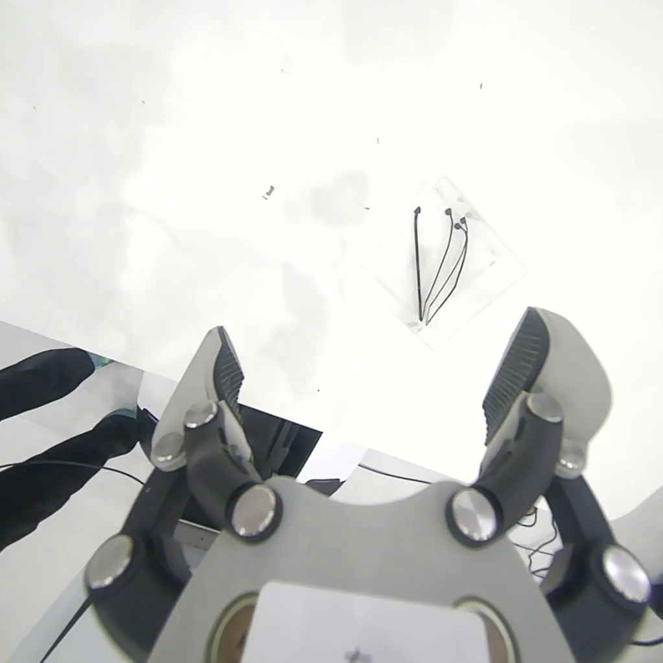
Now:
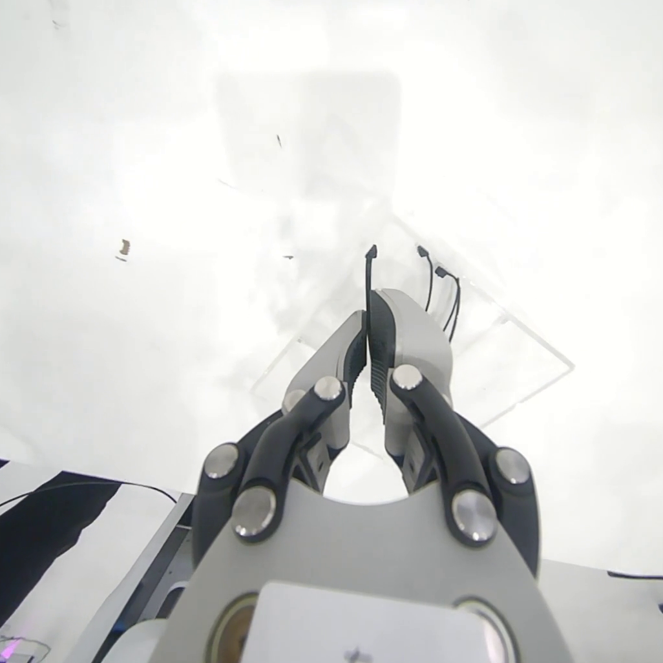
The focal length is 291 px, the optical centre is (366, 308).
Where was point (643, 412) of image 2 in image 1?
hidden
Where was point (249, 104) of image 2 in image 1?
[369, 119]
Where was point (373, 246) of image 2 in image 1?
[418, 207]
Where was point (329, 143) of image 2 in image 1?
[406, 144]
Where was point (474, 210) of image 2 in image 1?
[479, 191]
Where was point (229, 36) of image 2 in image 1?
[369, 87]
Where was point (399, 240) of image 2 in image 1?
[436, 204]
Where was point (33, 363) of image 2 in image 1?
[173, 268]
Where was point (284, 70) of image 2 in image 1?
[391, 106]
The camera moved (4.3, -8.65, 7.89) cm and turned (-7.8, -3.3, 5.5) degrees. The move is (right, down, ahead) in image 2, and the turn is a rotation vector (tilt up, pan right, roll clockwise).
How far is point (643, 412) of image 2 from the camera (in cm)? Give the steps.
In image 1: hidden, so can't triangulate
Depth by eye ≈ 18.3 cm
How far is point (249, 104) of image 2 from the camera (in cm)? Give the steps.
In image 1: (369, 119)
Lens distortion: small
Without the rotation = (369, 119) rotated by (7.8, 3.3, -5.5) degrees = (365, 57)
Parallax in x = 365 - 249 = 116 px
Pixels from centre = 365 - 366 = -1 px
Depth = (focal length · move right - pixels from centre · move ahead) / parallax = (291 · 4.3 - (-1) · 7.89) / 116 = (1251.3 - (-7.89)) / 116 = 1259.19 / 116 = 10.9 cm
